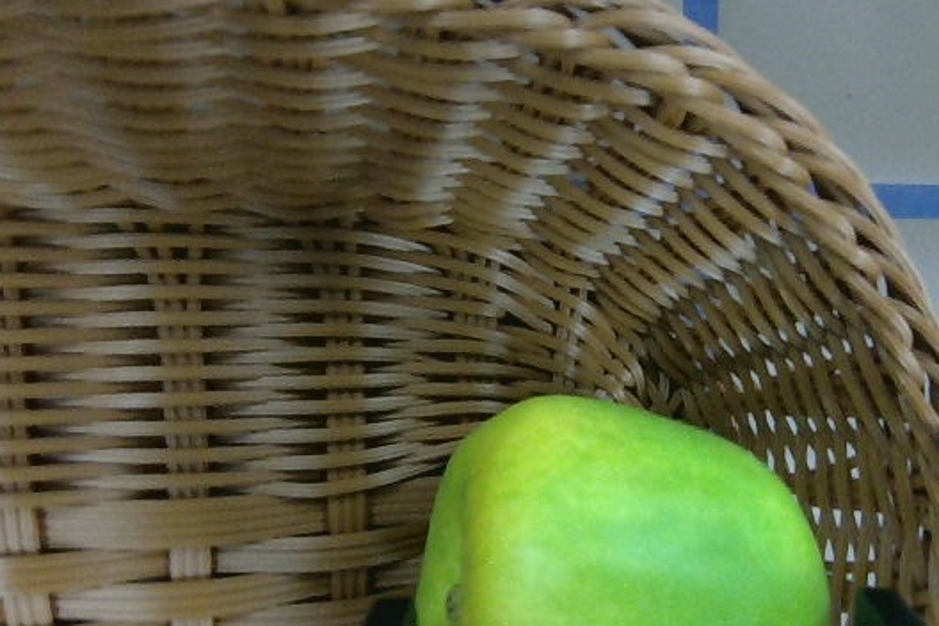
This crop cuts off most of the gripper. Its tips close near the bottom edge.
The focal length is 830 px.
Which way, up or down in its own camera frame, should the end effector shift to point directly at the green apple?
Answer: Up.
